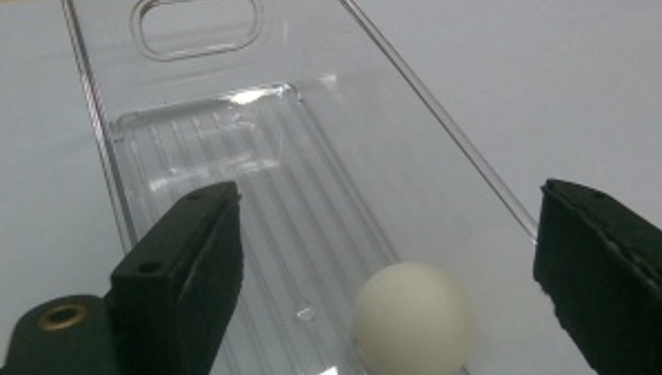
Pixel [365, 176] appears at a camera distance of 23.1 centimetres.
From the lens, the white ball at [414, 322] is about 14.8 centimetres away.
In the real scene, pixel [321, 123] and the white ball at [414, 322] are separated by 12.9 centimetres, point to point.
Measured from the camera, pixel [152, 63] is 22.1 centimetres away.
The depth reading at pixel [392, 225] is 21.5 centimetres.
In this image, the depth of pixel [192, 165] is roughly 22.2 centimetres.
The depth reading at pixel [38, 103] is 23.5 centimetres.
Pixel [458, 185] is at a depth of 23.5 centimetres.
